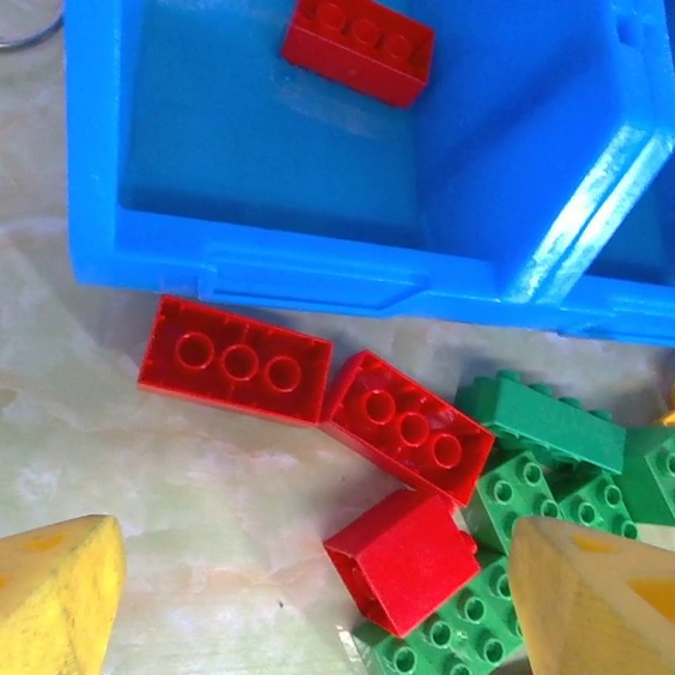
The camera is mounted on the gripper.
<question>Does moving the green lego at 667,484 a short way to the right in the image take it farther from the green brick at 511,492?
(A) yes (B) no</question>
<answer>A</answer>
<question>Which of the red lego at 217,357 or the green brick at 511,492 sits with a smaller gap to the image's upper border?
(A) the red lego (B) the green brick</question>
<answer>A</answer>
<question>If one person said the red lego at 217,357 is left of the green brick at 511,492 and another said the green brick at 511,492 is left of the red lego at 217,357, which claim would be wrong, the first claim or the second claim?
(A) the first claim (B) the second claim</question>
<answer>B</answer>
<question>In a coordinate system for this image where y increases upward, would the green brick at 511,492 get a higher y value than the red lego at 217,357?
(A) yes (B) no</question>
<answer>B</answer>
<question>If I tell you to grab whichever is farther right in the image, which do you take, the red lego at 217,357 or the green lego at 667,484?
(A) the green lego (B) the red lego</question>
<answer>A</answer>
